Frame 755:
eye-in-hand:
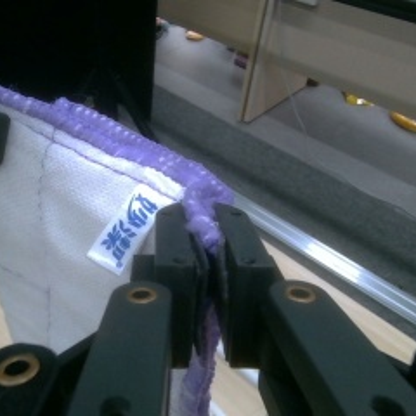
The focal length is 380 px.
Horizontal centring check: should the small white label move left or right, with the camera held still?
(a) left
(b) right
(b) right
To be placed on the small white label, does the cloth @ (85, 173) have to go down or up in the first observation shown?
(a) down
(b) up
(a) down
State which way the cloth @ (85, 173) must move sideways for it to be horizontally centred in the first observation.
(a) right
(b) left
(a) right
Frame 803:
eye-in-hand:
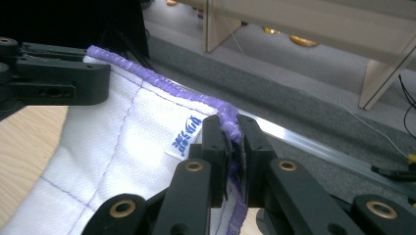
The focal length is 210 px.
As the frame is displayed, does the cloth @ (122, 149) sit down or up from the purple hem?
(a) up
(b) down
(b) down
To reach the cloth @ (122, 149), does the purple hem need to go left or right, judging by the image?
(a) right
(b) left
(b) left
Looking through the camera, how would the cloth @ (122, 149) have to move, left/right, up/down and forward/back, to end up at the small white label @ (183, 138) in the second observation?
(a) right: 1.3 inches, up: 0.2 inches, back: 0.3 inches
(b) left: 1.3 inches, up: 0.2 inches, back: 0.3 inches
(a) right: 1.3 inches, up: 0.2 inches, back: 0.3 inches
